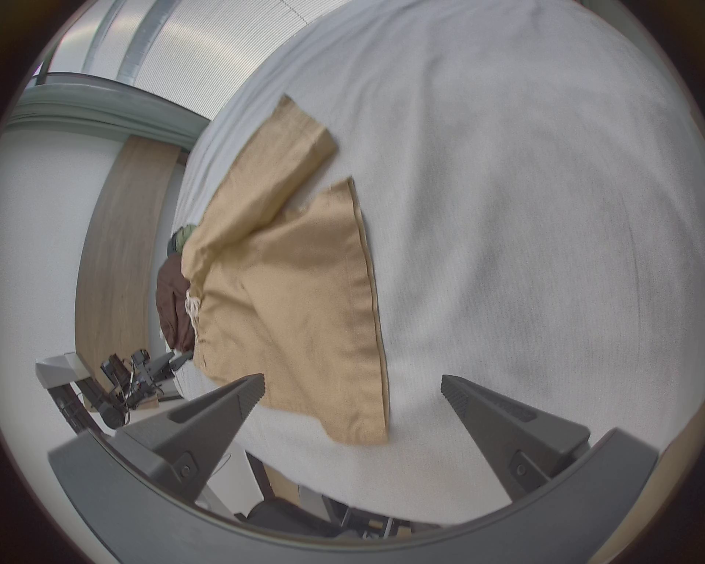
Please estimate how far the point at x=344, y=282 lies from the point at x=362, y=422. Give it in mm.
127 millimetres
The point at x=362, y=422 — depth, in mm?
146 millimetres
Compute the depth of the point at x=426, y=126 in camera coordinates. Give it in mm.
129 millimetres
